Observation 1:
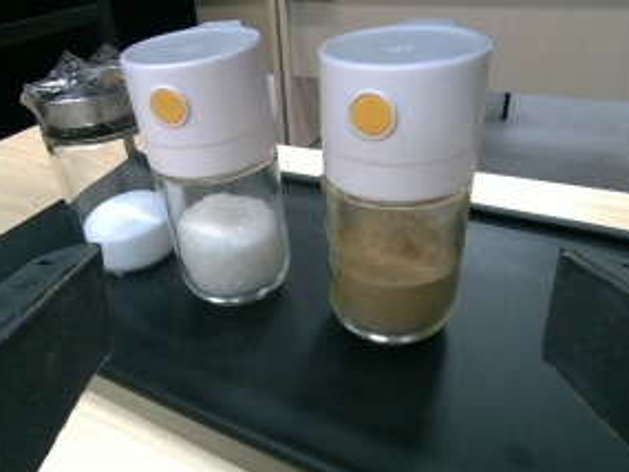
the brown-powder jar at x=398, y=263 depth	19.2 cm
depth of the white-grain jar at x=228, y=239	22.2 cm
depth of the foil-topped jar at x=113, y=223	25.8 cm
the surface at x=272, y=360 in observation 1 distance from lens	22.3 cm
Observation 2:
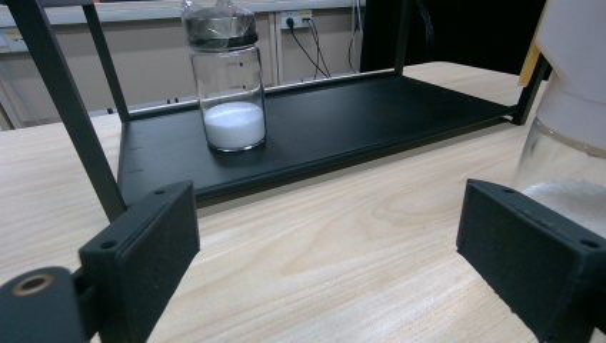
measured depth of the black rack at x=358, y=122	32.4 cm
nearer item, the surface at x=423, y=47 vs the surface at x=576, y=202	the surface at x=576, y=202
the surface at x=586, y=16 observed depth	10.2 cm
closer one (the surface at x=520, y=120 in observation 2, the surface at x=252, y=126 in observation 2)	the surface at x=252, y=126 in observation 2
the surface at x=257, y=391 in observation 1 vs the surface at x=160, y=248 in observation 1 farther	the surface at x=160, y=248 in observation 1
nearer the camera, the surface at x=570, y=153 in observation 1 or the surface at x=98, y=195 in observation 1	the surface at x=98, y=195 in observation 1
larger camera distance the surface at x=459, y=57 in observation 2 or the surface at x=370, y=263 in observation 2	the surface at x=459, y=57 in observation 2
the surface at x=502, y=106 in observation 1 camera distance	225.5 cm
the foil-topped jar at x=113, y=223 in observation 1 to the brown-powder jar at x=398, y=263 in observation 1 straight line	15.9 cm
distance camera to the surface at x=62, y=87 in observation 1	22.8 cm
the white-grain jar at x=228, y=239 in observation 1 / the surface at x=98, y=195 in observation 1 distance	8.2 cm
